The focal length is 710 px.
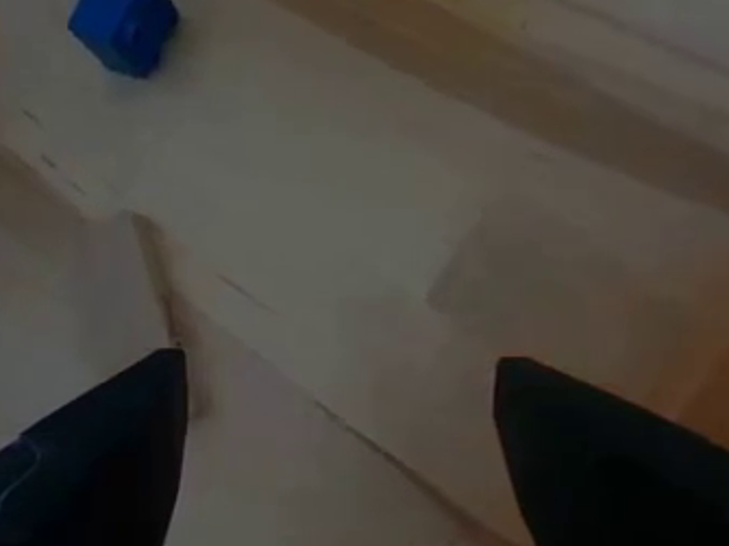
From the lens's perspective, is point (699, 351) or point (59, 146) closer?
point (699, 351)

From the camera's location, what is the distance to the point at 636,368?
0.745ft

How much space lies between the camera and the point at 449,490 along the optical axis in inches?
8.88

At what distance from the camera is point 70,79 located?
27.1 centimetres

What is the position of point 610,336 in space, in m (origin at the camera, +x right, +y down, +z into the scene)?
(0.075, 0.019, 0.230)

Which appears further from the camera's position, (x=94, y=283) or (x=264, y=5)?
(x=264, y=5)

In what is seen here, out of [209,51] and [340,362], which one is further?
[209,51]

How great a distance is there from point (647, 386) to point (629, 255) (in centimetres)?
4.1

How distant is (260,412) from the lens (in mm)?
237

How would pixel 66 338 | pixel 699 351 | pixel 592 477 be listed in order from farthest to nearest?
pixel 66 338 > pixel 699 351 > pixel 592 477

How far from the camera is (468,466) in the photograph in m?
0.226

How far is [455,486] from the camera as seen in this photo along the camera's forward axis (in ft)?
0.740

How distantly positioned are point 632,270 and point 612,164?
1.41 inches

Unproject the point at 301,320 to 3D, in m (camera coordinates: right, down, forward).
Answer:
(-0.022, 0.016, 0.241)

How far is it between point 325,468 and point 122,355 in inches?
3.04

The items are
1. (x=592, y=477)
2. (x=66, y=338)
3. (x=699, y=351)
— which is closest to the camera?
(x=592, y=477)

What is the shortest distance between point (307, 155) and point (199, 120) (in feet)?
0.149

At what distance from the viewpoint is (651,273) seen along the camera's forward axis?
0.232m

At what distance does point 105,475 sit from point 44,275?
210 millimetres

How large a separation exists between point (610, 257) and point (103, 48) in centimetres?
18.9

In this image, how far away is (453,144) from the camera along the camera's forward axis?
0.813 ft

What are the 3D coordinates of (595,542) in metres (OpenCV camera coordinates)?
(0.026, 0.030, 0.083)

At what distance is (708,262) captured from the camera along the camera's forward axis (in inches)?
9.10
